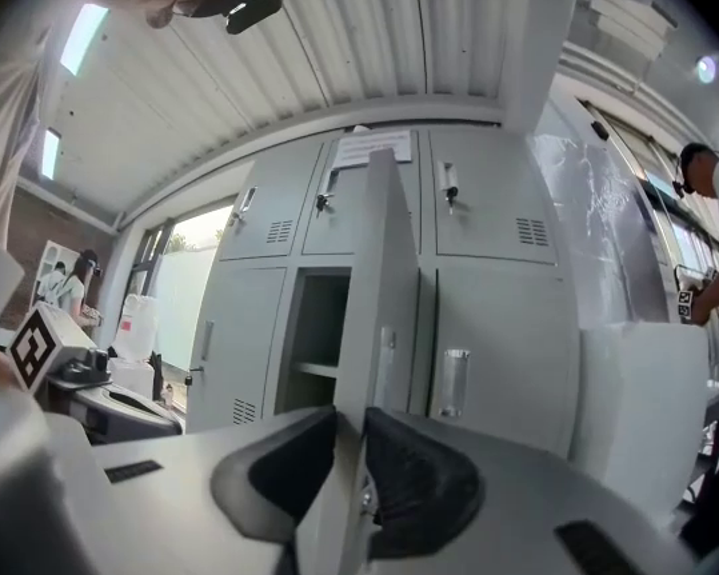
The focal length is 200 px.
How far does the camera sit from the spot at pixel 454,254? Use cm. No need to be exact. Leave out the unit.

37

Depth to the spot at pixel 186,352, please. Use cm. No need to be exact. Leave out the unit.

140

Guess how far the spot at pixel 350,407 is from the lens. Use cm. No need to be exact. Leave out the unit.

10

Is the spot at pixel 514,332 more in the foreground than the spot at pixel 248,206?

Yes

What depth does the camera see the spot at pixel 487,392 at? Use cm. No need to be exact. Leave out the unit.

28

